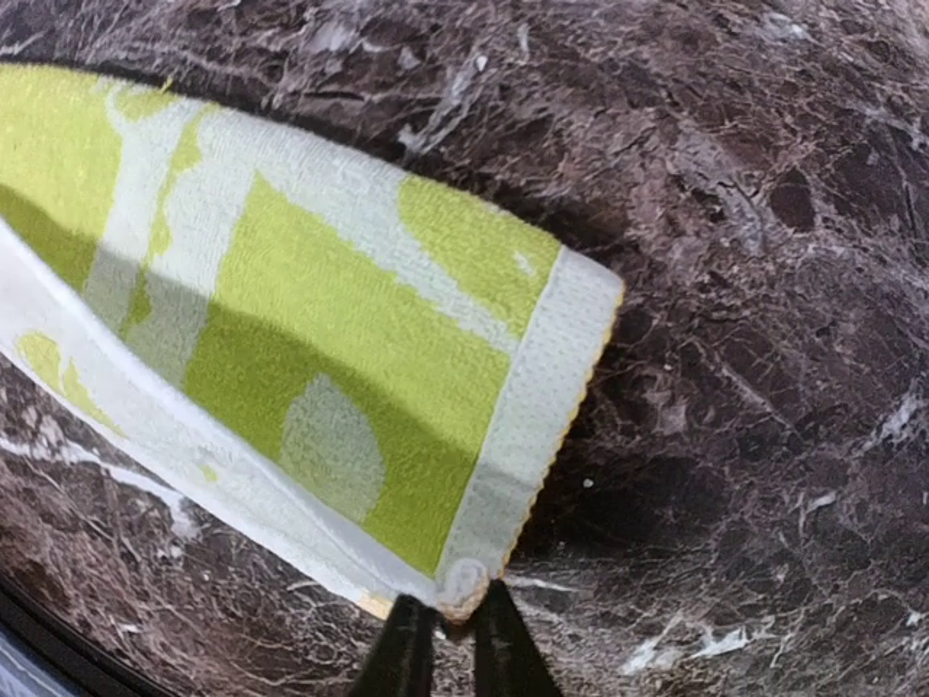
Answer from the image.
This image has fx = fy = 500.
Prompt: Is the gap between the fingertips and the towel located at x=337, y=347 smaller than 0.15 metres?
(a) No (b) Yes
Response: (b) Yes

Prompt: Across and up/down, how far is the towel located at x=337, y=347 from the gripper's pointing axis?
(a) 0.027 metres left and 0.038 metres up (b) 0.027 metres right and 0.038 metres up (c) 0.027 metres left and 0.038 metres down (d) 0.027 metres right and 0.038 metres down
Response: (a) 0.027 metres left and 0.038 metres up

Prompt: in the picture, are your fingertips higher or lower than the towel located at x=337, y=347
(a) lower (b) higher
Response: (a) lower

